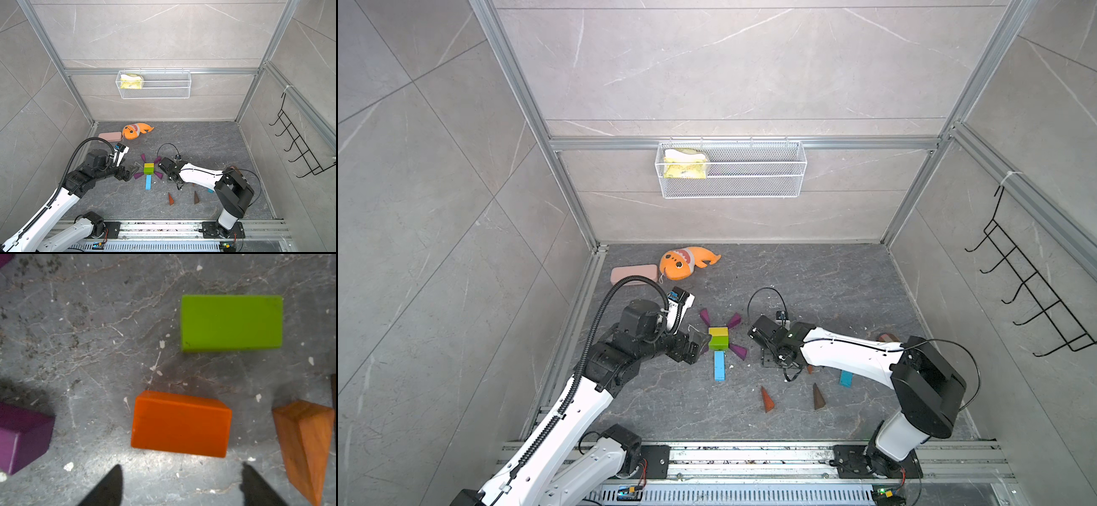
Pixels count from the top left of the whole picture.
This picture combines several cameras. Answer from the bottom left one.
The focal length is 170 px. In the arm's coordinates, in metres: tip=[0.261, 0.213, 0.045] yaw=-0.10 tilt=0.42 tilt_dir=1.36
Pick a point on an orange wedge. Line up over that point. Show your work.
Orange wedge: pixel (304, 446)
Going straight down, the gripper lands at: (184, 443)
Offset right in the picture ~ 0.078 m
Offset up in the picture ~ 0.009 m
Picture right, in the arm's axes = (cos(yaw), sin(yaw)) = (cos(-0.10), sin(-0.10)) = (0.995, -0.100)
Picture up, in the arm's axes = (-sin(yaw), cos(yaw)) = (0.100, 0.995)
Move = offset right * picture right + offset up * picture up = 0.078 * (0.995, -0.100) + 0.009 * (0.100, 0.995) = (0.079, 0.001) m
Target = tip + move = (0.261, 0.213) + (0.079, 0.001) = (0.340, 0.214) m
Distance to move = sqrt(0.079**2 + 0.001**2) = 0.079 m
Lined up before the move (within 0.02 m)? 0.079 >= 0.02, so no
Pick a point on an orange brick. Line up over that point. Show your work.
Orange brick: pixel (180, 424)
Going straight down, the gripper lands at: (184, 443)
Offset right in the picture ~ -0.003 m
Offset up in the picture ~ 0.024 m
Picture right, in the arm's axes = (cos(yaw), sin(yaw)) = (cos(-0.10), sin(-0.10)) = (0.995, -0.100)
Picture up, in the arm's axes = (-sin(yaw), cos(yaw)) = (0.100, 0.995)
Move = offset right * picture right + offset up * picture up = -0.003 * (0.995, -0.100) + 0.024 * (0.100, 0.995) = (-0.001, 0.024) m
Target = tip + move = (0.261, 0.213) + (-0.001, 0.024) = (0.260, 0.237) m
Distance to move = sqrt((-0.001)**2 + 0.024**2) = 0.024 m
Lined up before the move (within 0.02 m)? 0.024 >= 0.02, so no
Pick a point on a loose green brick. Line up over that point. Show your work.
Loose green brick: pixel (231, 323)
Going straight down, the gripper lands at: (184, 443)
Offset right in the picture ~ 0.027 m
Offset up in the picture ~ 0.080 m
Picture right, in the arm's axes = (cos(yaw), sin(yaw)) = (cos(-0.10), sin(-0.10)) = (0.995, -0.100)
Picture up, in the arm's axes = (-sin(yaw), cos(yaw)) = (0.100, 0.995)
Move = offset right * picture right + offset up * picture up = 0.027 * (0.995, -0.100) + 0.080 * (0.100, 0.995) = (0.035, 0.077) m
Target = tip + move = (0.261, 0.213) + (0.035, 0.077) = (0.296, 0.290) m
Distance to move = sqrt(0.035**2 + 0.077**2) = 0.085 m
Lined up before the move (within 0.02 m)? 0.085 >= 0.02, so no
